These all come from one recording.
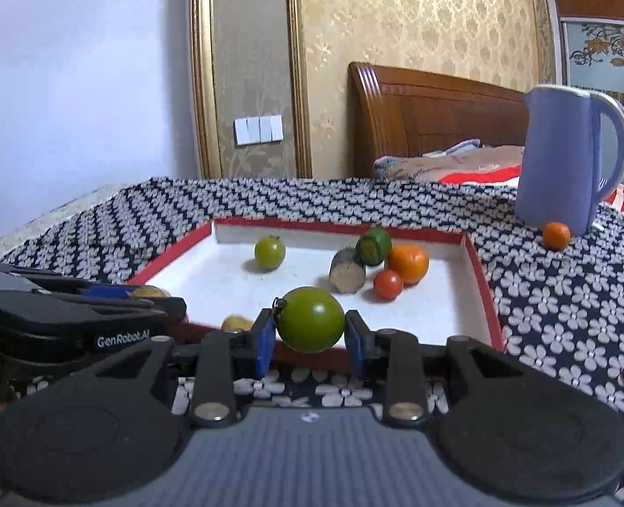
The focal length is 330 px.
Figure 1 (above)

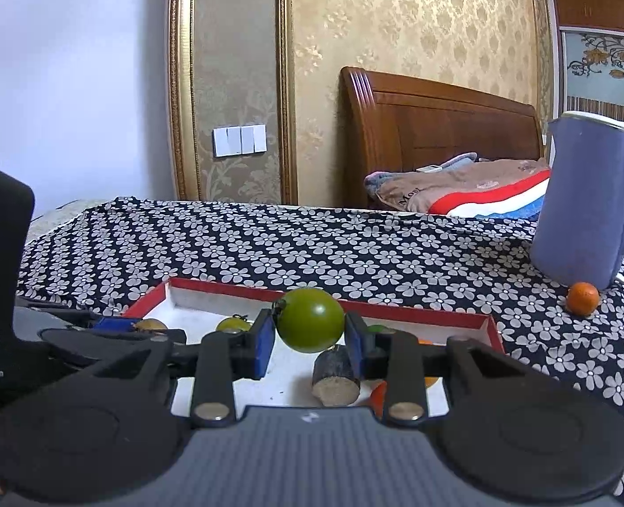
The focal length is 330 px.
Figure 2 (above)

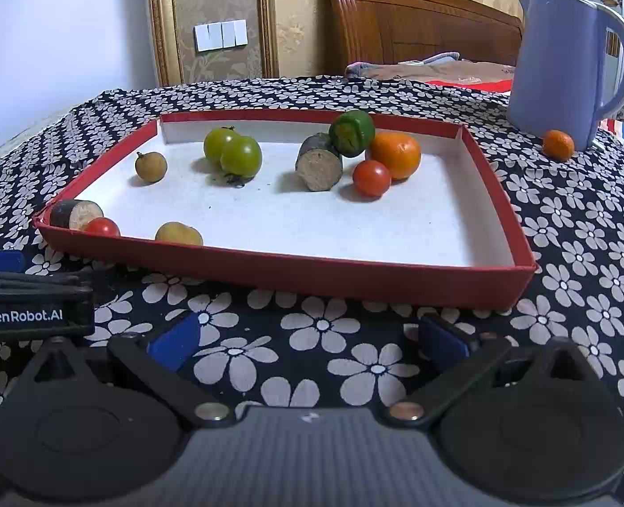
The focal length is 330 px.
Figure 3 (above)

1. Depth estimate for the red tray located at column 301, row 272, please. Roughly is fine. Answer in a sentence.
From the lens, the red tray located at column 301, row 272 is about 154 mm away.
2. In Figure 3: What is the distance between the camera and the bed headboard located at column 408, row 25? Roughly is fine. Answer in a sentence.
The bed headboard located at column 408, row 25 is at a depth of 1145 mm.
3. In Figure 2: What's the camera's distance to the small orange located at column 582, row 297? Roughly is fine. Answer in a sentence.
The z-distance from the camera to the small orange located at column 582, row 297 is 287 mm.
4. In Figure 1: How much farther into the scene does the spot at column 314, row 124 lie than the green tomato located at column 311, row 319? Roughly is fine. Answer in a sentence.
The extra depth of the spot at column 314, row 124 over the green tomato located at column 311, row 319 is 1098 mm.
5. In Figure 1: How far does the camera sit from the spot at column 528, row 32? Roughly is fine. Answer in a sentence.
The range from the camera to the spot at column 528, row 32 is 1732 mm.
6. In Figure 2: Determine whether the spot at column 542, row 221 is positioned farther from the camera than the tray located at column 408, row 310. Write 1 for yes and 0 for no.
1
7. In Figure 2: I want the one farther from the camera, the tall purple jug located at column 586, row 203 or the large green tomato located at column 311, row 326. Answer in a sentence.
Between the large green tomato located at column 311, row 326 and the tall purple jug located at column 586, row 203, the one that lies farther from the camera is the tall purple jug.
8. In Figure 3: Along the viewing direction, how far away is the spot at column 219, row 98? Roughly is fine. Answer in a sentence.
From the lens, the spot at column 219, row 98 is about 488 mm away.
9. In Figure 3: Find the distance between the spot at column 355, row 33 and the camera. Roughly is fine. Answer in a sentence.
The image puts the spot at column 355, row 33 at a depth of 1029 mm.
